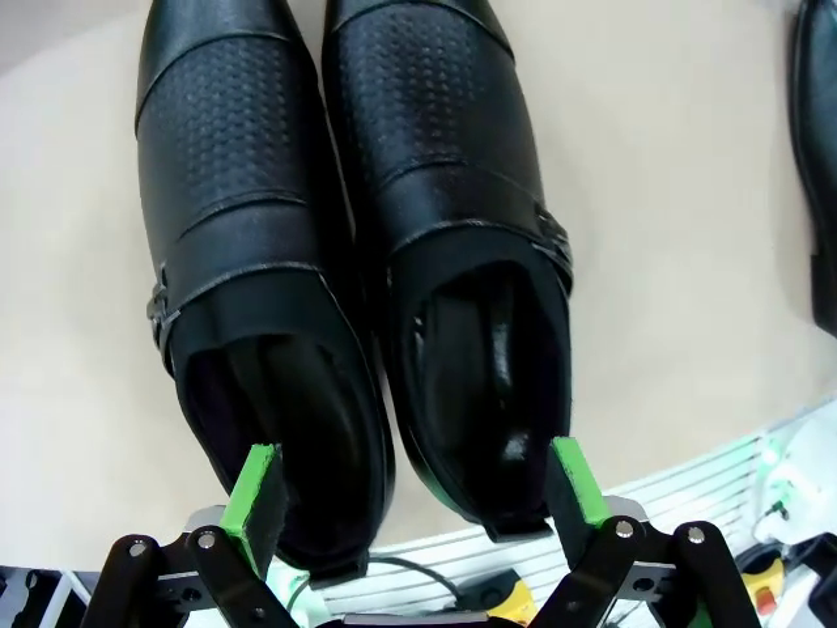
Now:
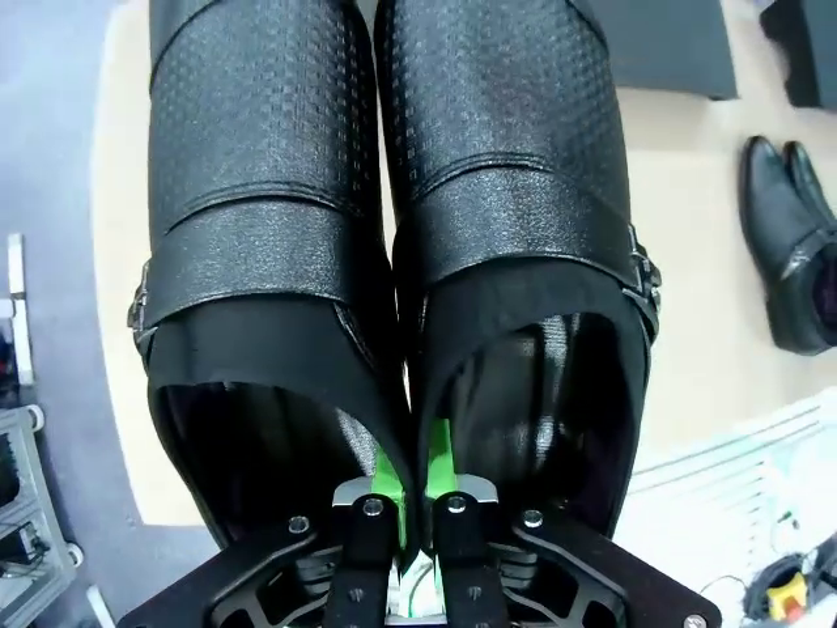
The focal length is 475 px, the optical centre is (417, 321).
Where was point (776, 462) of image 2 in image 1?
[772, 447]
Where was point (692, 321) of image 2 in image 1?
[703, 287]
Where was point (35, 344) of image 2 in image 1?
out of view
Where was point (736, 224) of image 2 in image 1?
[784, 128]
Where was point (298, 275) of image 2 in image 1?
moved
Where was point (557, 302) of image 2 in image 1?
moved
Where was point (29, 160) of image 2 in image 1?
out of view
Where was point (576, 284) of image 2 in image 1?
moved
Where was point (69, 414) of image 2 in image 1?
out of view
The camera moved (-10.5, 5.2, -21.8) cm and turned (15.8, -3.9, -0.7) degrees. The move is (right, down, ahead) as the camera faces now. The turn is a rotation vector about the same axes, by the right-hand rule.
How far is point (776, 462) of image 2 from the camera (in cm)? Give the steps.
Same point in image 1: (772, 447)
Lens distortion: too large to triangulate
Depth by eye: about 62.1 cm
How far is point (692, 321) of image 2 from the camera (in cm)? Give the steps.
Same point in image 1: (703, 287)
Lens distortion: too large to triangulate
Depth by eye: about 46.3 cm
